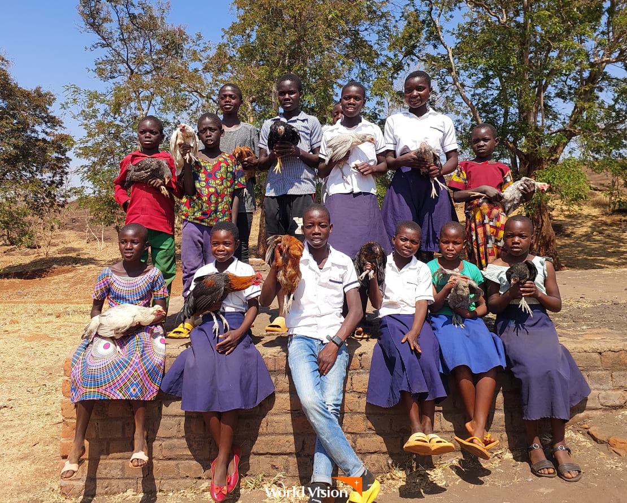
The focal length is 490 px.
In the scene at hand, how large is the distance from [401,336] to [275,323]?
120 cm

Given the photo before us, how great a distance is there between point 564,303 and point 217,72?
31.2ft

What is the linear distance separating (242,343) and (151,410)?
0.78m

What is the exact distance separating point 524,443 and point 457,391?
0.64 metres

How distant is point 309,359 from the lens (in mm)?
3045

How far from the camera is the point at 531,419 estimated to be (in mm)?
3143

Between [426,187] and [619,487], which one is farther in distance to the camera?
[426,187]

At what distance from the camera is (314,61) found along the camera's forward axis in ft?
33.9

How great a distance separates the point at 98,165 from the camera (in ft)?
40.9

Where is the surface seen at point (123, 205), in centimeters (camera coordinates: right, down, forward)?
(-153, -37, 398)

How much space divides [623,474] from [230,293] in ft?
9.04

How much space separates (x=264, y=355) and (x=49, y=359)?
13.8ft

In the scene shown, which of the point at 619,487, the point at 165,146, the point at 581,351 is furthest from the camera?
the point at 165,146

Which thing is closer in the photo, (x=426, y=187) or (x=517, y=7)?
(x=426, y=187)

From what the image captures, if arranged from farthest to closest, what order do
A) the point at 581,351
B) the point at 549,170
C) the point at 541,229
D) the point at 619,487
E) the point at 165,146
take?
the point at 165,146, the point at 541,229, the point at 549,170, the point at 581,351, the point at 619,487

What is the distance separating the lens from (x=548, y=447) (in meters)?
3.35

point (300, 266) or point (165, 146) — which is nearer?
point (300, 266)

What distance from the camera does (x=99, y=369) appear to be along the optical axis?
3.07 meters

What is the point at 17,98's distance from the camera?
14.3 metres

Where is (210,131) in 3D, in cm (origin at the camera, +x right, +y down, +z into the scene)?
(-81, -94, 386)

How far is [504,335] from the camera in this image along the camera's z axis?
3348 mm

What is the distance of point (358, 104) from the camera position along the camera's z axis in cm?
367

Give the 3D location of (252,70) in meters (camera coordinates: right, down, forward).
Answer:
(-1.27, -3.79, 10.31)
